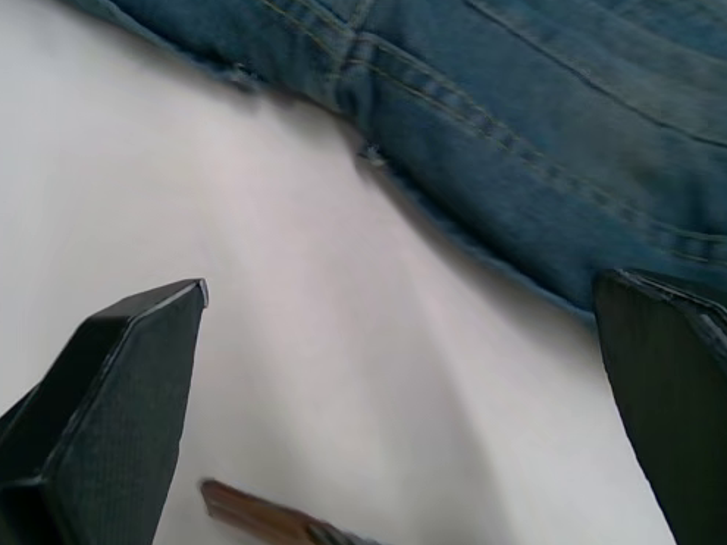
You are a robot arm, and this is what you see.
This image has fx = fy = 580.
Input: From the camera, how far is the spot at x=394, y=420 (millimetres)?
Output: It's 181 millimetres away.
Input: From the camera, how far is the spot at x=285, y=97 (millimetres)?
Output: It's 234 millimetres away.
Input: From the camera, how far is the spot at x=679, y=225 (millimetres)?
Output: It's 184 millimetres away.
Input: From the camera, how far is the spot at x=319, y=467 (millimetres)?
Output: It's 177 millimetres away.
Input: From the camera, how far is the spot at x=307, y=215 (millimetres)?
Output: It's 212 millimetres away.
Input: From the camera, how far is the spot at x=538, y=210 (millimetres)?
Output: It's 180 millimetres away.
